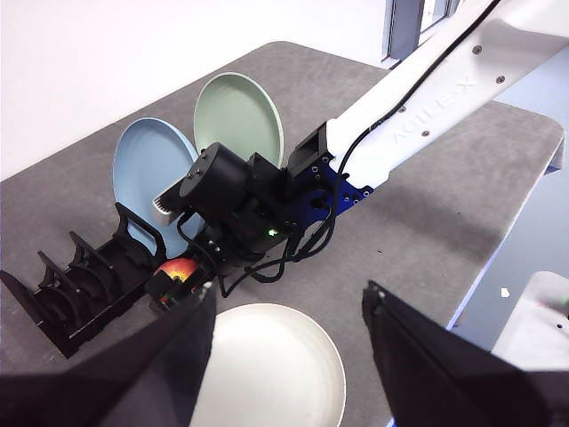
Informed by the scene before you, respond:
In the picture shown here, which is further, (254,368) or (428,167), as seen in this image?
(428,167)

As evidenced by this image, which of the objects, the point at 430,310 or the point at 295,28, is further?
the point at 295,28

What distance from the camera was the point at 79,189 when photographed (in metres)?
0.749

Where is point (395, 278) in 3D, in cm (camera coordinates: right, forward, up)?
(14.7, 56.9, -9.1)

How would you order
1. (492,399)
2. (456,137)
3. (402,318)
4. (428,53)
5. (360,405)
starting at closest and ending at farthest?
(492,399)
(402,318)
(428,53)
(360,405)
(456,137)

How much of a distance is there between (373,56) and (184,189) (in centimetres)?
150.8

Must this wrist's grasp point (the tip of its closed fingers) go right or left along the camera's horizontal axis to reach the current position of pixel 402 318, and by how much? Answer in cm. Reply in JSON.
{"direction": "right", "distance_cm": 2.8}

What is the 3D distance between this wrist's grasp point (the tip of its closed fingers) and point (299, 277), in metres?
0.451

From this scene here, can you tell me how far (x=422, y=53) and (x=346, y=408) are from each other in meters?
0.369

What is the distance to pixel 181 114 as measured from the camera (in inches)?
35.74

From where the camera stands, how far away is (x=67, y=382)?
59 mm

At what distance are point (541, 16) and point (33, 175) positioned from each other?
843 millimetres

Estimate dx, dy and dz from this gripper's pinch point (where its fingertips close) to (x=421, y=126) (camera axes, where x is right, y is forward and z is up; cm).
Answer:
(10.8, 20.2, 9.9)

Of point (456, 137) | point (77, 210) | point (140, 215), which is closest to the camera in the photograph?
point (140, 215)

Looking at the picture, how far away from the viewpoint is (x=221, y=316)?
0.498 meters

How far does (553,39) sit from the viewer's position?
10.81 inches

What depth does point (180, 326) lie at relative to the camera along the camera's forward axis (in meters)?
0.098

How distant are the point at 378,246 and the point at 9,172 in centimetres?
71.6

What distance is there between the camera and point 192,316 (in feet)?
0.344

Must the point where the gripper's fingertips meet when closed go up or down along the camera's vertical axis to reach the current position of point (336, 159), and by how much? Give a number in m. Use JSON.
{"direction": "up", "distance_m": 0.074}

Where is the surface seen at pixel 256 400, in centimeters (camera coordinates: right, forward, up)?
(-3.8, 45.3, -20.9)

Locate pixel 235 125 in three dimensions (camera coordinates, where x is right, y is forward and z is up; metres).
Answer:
(-0.092, 0.669, 0.146)

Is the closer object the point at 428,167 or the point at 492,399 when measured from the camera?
the point at 492,399

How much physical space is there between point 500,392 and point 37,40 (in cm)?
89.0

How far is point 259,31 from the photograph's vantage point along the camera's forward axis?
112.9 cm

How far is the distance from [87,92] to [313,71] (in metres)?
0.524

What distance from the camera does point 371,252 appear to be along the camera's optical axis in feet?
1.986
